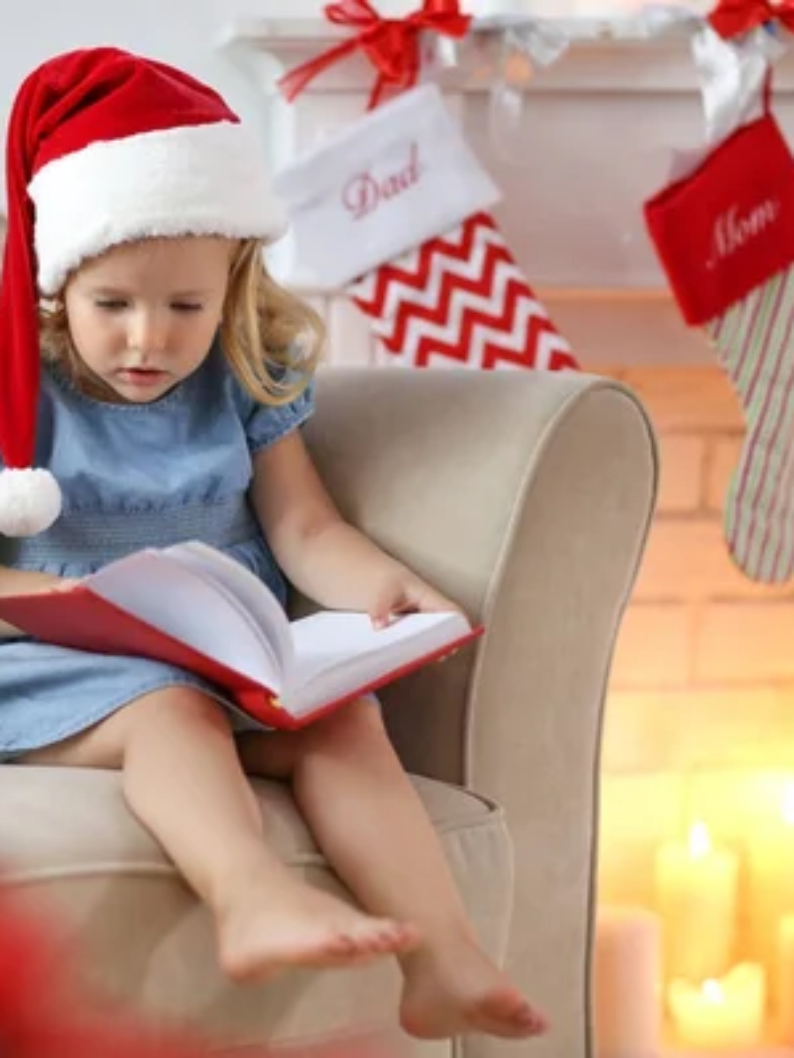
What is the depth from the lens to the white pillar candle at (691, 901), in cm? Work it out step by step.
Opposite edges: (698, 820), (698, 983)
Actual size across the view ≈ 18.7 cm
Size in pixels = 983 − 820 = 163 px
Focal length ≈ 2060 px
Depth = focal length × actual size ÷ size in pixels = 2060 × 18.7 ÷ 163 = 236.3 cm
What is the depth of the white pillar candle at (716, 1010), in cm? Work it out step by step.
Opposite edges: (666, 1002), (764, 1002)
Actual size across the view ≈ 10.9 cm
Size in pixels = 764 − 666 = 98 px
Depth = focal length × actual size ÷ size in pixels = 2060 × 10.9 ÷ 98 = 229.1 cm
